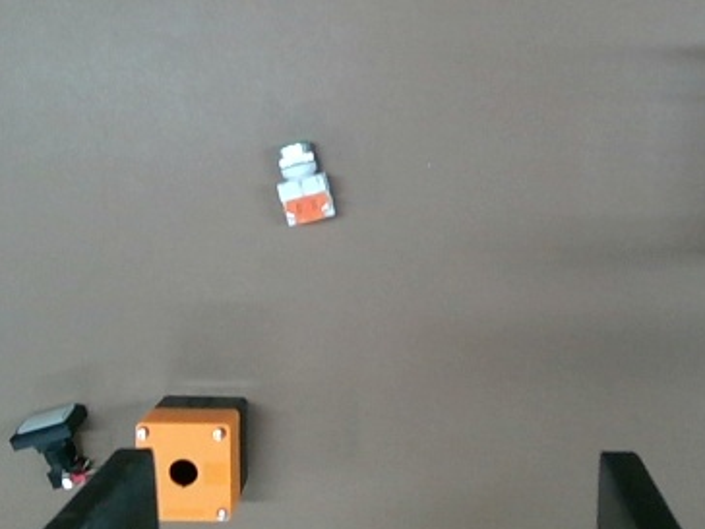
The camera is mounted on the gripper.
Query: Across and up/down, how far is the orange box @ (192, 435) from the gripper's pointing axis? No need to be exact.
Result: The gripper should go 0.17 meters left and 0.14 meters down.
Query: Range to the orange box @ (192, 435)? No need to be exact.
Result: Roughly 0.56 meters.
